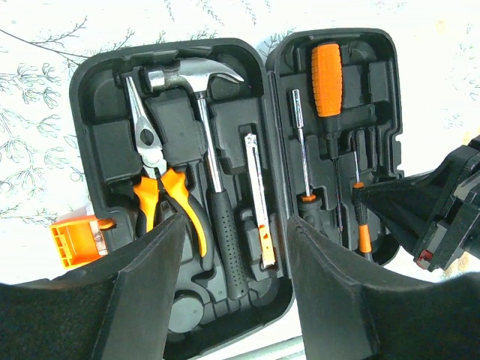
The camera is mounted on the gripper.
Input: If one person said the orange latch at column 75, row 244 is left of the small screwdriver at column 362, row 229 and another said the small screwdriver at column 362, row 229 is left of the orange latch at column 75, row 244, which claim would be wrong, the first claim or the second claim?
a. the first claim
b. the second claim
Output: b. the second claim
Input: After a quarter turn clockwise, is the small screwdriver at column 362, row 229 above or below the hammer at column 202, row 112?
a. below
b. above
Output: a. below
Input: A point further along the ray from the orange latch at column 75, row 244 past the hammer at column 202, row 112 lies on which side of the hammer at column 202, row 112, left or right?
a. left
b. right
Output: b. right
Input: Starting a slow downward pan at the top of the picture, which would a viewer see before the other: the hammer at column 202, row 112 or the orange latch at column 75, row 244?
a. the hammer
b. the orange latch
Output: a. the hammer
